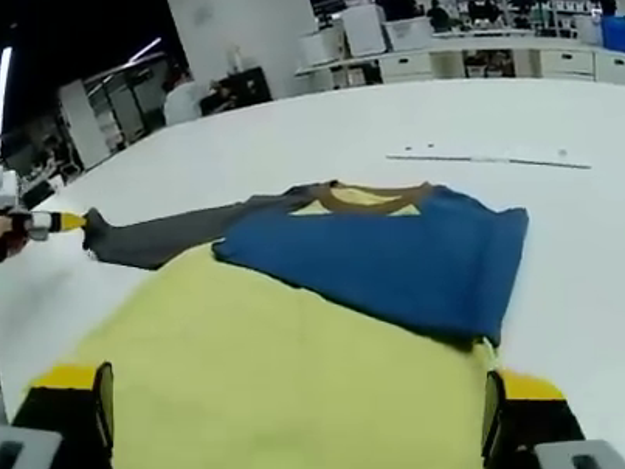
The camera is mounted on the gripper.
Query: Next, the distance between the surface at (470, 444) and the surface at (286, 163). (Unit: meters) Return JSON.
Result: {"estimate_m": 0.486}
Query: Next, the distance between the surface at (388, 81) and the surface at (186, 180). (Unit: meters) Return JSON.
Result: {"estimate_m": 1.882}
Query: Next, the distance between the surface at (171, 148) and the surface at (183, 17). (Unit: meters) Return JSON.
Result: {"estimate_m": 2.564}
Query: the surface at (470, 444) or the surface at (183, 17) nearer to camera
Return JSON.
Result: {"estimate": "surface at (470, 444)"}
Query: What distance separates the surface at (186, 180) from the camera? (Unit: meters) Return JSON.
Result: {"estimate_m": 0.619}
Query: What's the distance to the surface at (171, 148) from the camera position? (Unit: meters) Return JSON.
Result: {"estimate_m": 0.981}
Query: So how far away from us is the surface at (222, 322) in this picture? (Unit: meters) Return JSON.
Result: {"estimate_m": 0.246}
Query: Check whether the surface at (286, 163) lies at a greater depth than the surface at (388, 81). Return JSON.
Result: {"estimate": false}
